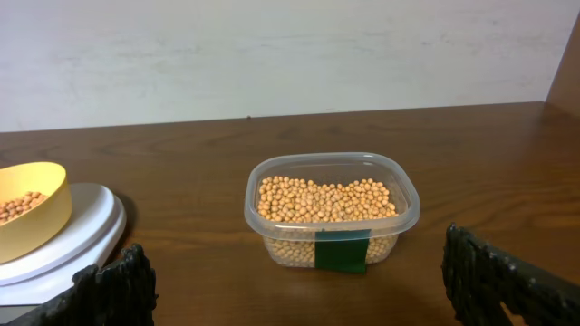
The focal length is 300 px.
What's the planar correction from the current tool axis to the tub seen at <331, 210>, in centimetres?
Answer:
4.2 centimetres to the right, 9.1 centimetres down.
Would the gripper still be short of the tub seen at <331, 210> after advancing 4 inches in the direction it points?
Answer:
Yes.
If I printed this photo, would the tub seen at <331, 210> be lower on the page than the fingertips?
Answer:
No.
